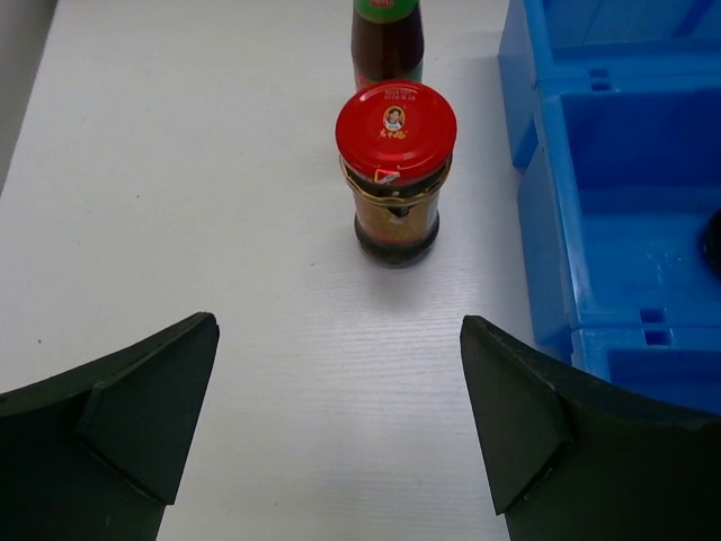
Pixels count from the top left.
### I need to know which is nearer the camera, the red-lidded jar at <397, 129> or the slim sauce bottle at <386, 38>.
The red-lidded jar

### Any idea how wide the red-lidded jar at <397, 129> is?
~0.060 metres

